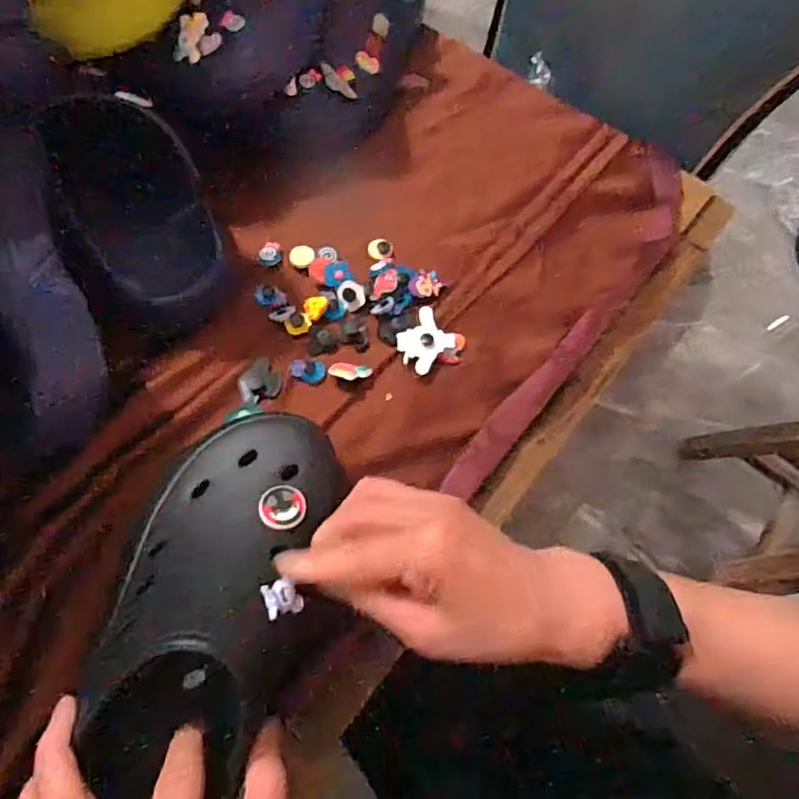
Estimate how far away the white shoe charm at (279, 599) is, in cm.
29.6
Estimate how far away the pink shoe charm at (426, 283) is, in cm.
48.5
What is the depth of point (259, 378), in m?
0.434
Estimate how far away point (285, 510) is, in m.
0.324
